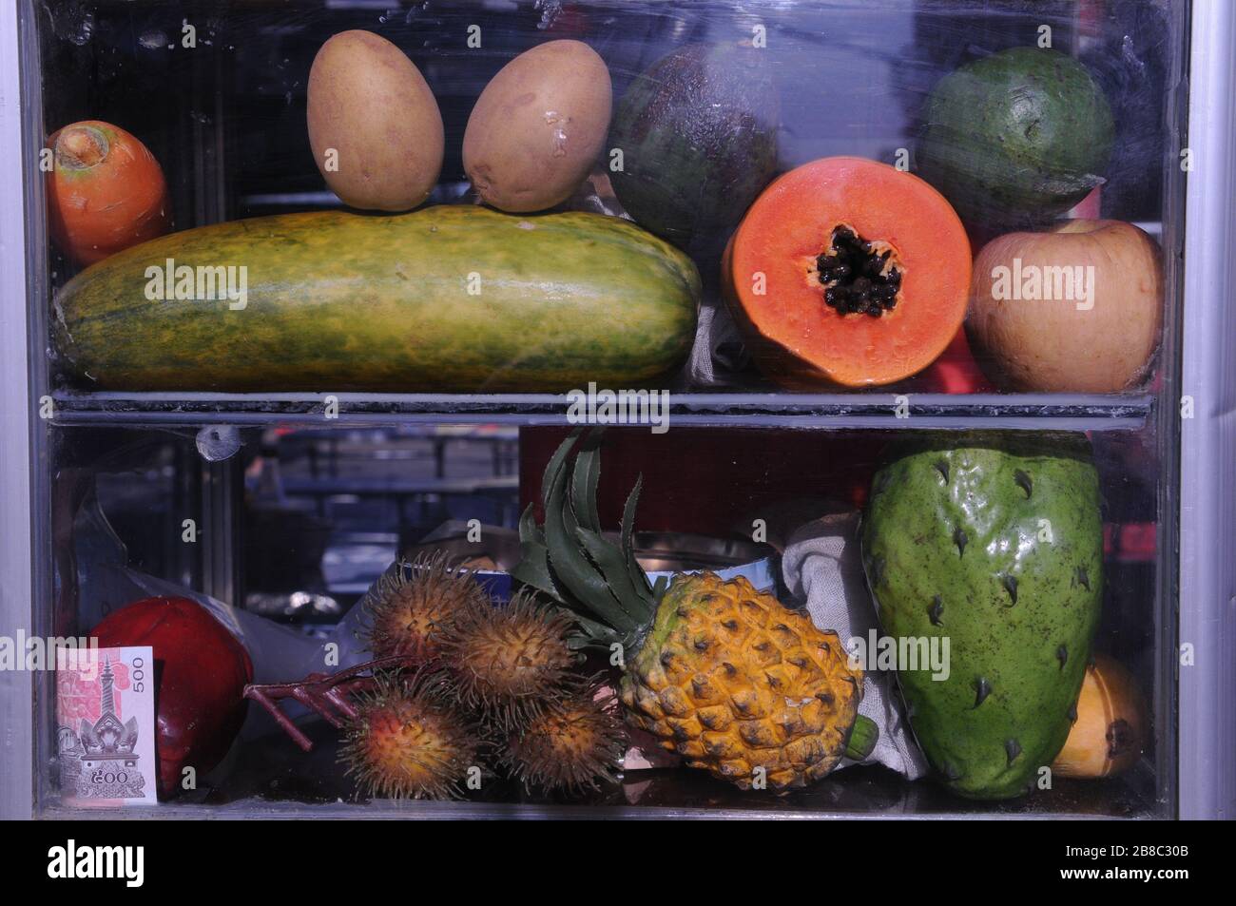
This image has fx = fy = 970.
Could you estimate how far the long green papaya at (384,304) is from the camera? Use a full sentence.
From where the picture was taken, the long green papaya at (384,304) is about 41.8cm away.
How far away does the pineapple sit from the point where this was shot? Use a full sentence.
The pineapple is at a depth of 40.6cm.
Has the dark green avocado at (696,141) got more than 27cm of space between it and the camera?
Yep.
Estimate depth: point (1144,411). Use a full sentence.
Along the camera's viewing axis, point (1144,411) is 40.1cm out.
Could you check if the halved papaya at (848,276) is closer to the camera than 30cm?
Nope.
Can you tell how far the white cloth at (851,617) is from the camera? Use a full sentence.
The camera sees the white cloth at (851,617) at a depth of 46.8cm.
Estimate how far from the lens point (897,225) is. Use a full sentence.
By my estimate, point (897,225) is 41.5cm from the camera.
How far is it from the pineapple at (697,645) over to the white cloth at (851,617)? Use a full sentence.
As the crow flies, the pineapple at (697,645) to the white cloth at (851,617) is 10.0cm.
